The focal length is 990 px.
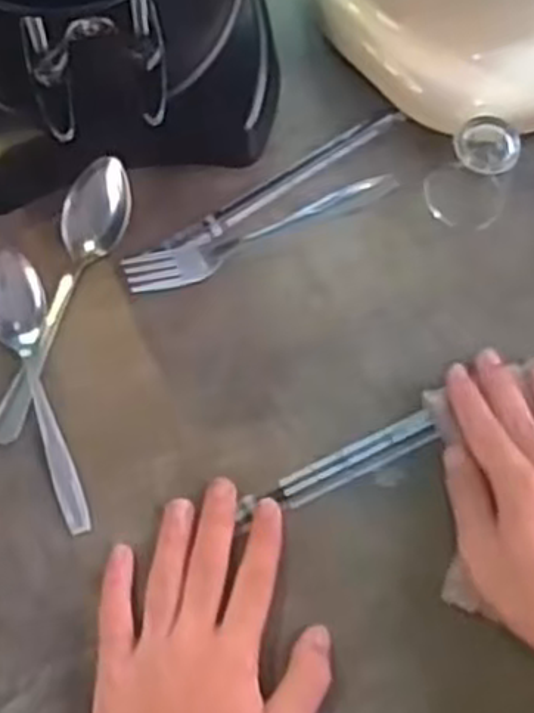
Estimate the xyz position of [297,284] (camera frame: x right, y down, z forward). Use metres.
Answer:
(0.017, -0.042, 0.574)

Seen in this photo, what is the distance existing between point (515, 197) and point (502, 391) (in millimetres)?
130

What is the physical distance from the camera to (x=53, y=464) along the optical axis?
0.541 metres

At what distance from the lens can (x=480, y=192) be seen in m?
0.599

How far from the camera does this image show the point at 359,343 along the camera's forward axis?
0.568m

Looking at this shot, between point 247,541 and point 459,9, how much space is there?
1.023 feet

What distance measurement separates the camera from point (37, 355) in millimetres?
557

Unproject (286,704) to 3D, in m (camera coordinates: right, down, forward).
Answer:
(0.009, 0.167, 0.492)

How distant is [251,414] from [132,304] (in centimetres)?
9.3

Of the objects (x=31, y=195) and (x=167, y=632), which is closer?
(x=167, y=632)

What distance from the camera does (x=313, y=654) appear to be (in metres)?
0.506

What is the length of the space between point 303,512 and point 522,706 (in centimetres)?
14.1

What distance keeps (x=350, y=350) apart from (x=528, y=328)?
10.4 cm

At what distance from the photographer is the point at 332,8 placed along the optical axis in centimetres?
60.6

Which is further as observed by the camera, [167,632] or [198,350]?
[198,350]

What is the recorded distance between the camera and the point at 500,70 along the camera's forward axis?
574 millimetres

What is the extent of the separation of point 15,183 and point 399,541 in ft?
0.966

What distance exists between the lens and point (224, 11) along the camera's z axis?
559 mm

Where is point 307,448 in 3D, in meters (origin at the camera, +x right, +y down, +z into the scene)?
(0.022, 0.050, 0.551)

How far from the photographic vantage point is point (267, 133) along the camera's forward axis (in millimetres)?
593
